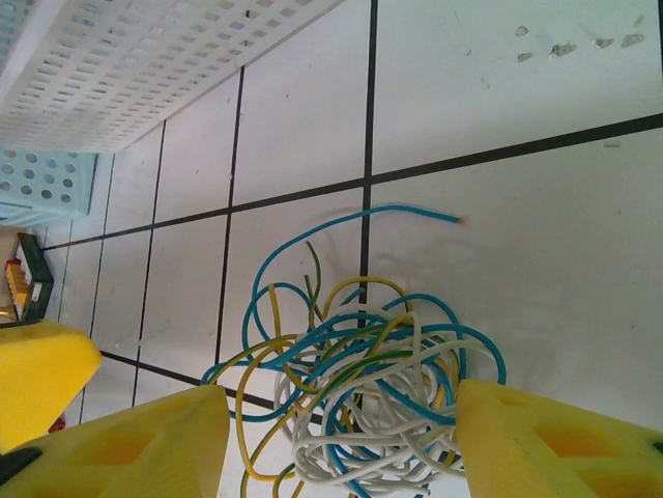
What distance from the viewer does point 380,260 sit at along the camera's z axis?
0.162 m

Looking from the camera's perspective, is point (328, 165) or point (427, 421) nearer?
point (427, 421)

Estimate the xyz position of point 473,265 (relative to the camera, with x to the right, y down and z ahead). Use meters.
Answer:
(0.048, 0.004, 0.136)

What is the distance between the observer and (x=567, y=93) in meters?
0.123

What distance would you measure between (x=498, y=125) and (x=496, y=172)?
1.7cm

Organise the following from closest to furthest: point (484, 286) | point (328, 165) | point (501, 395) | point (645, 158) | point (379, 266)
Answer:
point (501, 395)
point (645, 158)
point (484, 286)
point (379, 266)
point (328, 165)

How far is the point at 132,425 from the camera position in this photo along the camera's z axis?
0.236 ft

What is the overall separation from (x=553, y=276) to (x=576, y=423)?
5.9 cm

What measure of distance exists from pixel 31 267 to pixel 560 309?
542 mm

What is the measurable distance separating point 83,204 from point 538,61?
0.413 meters

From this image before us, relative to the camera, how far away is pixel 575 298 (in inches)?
4.53

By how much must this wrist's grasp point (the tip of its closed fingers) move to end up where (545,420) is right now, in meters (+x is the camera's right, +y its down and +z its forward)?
(0.035, -0.005, -0.022)

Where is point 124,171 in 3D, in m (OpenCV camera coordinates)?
(-0.181, -0.071, 0.357)

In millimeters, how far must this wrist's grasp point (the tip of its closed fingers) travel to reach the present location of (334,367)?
40

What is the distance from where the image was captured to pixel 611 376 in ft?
0.351

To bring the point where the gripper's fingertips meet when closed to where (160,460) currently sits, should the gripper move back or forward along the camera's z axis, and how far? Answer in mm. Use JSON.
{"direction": "back", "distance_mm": 31}

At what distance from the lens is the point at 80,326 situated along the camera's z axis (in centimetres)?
38.0

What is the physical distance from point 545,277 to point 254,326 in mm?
138

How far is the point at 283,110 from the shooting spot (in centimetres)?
21.7

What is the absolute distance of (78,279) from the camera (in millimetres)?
402

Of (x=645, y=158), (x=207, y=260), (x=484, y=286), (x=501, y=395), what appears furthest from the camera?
(x=207, y=260)

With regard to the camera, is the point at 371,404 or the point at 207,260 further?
the point at 207,260

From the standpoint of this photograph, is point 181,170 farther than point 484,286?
Yes

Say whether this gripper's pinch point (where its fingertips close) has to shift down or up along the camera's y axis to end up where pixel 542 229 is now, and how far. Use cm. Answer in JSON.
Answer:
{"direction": "up", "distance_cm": 4.2}

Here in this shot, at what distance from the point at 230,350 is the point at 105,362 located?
0.574 ft

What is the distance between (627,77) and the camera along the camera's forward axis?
11.3cm

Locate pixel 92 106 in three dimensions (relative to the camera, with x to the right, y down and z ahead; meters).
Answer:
(-0.149, -0.091, 0.252)
